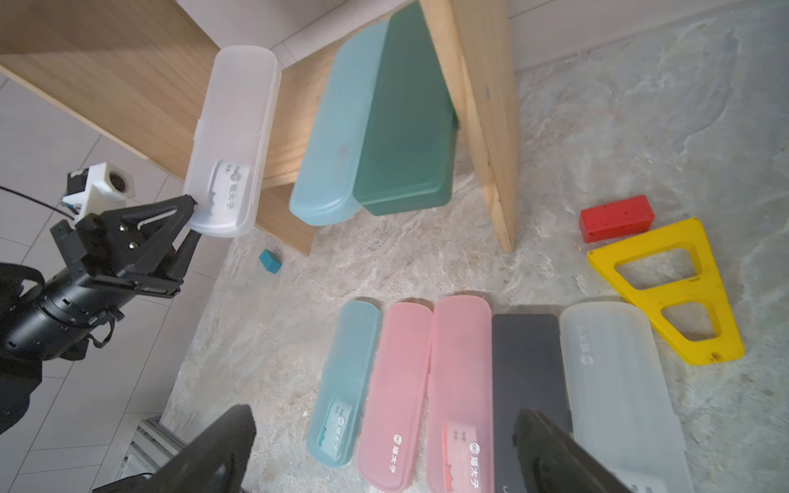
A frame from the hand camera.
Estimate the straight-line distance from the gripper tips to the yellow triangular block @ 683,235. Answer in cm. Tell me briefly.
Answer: It measures 36.8 centimetres.
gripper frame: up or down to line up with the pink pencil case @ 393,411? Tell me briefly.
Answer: Go down.
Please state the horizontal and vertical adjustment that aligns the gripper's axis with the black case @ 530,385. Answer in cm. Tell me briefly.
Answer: It's 15.7 centimetres right and 15.5 centimetres down.
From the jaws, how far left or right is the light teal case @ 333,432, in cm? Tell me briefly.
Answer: Should be 7.2 centimetres left.
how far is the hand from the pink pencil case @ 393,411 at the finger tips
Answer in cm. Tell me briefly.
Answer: Around 30.7 centimetres, I'd say.
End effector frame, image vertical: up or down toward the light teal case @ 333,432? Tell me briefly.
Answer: Needs to go down.
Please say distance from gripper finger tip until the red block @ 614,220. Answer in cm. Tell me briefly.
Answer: Estimated at 34.4 centimetres.
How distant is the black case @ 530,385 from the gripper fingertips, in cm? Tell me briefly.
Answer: About 26.6 centimetres from the black case @ 530,385.
